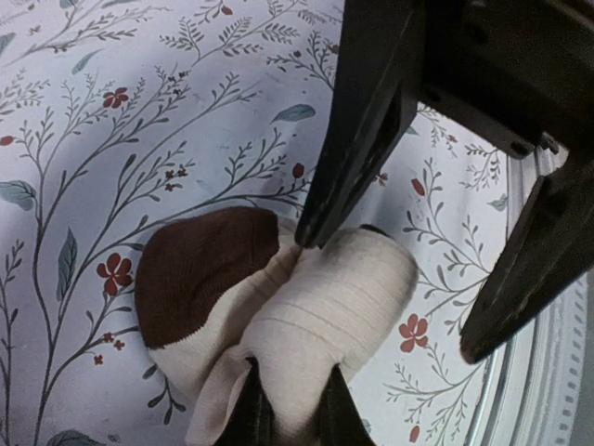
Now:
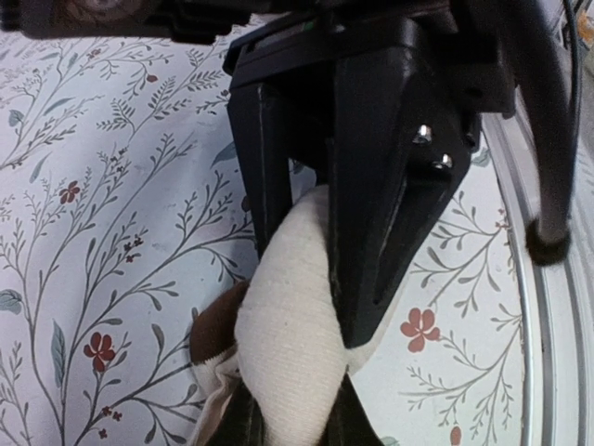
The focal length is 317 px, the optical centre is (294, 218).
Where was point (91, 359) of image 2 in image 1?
[103, 279]
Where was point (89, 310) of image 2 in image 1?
[112, 228]
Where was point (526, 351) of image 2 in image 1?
[486, 381]
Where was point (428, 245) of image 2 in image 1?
[438, 263]
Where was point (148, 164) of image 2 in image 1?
[208, 97]
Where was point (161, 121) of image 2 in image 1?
[230, 58]
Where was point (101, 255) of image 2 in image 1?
[139, 175]
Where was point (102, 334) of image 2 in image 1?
[122, 257]
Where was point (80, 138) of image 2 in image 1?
[138, 45]
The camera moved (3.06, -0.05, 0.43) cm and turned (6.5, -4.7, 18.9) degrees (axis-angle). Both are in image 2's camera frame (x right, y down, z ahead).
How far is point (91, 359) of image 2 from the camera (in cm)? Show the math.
Same point in image 1: (103, 279)
Lens distortion: too large to triangulate
Estimated depth ≈ 10.1 cm
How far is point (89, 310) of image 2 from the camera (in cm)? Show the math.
Same point in image 1: (112, 228)
Lens distortion: too large to triangulate
Estimated depth ≈ 11.1 cm
